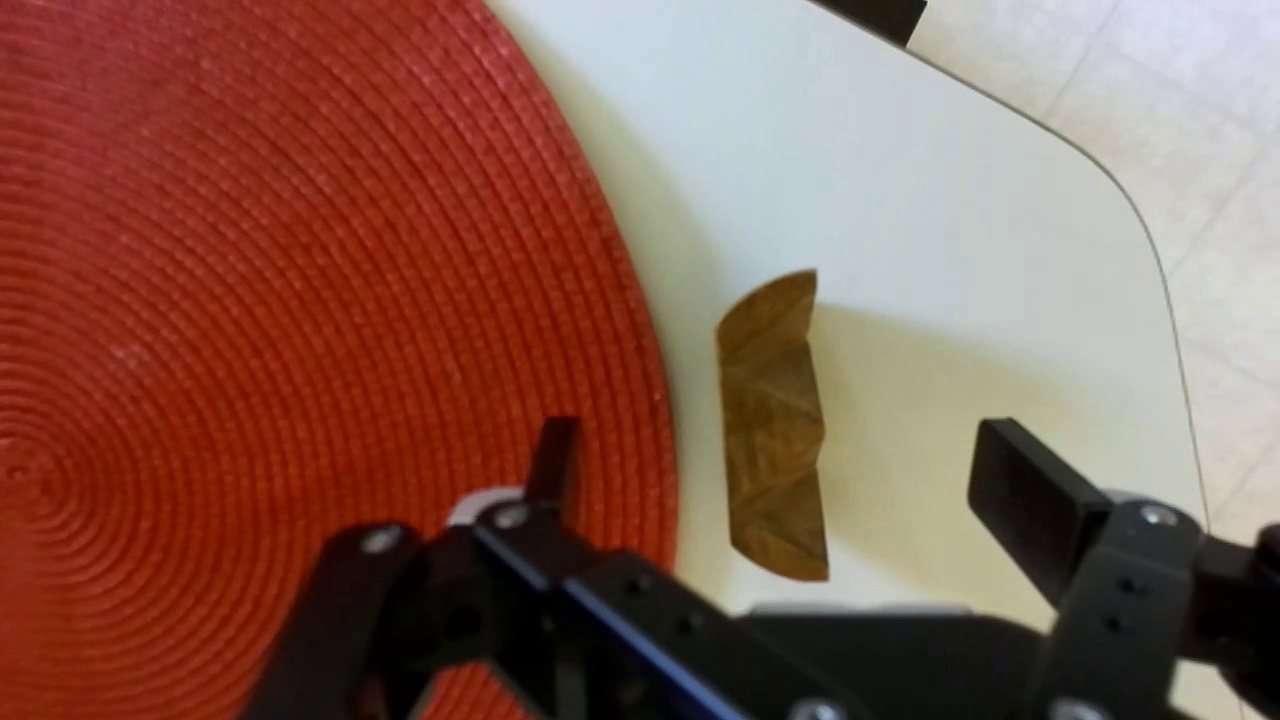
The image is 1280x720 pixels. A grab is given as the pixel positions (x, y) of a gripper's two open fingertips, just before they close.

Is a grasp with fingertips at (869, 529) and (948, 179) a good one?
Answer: No

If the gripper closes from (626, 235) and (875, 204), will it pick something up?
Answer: No

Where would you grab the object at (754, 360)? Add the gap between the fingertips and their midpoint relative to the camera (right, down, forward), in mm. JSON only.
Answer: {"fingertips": [[676, 420], [859, 405]], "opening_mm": 46, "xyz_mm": [31, 13, 185]}

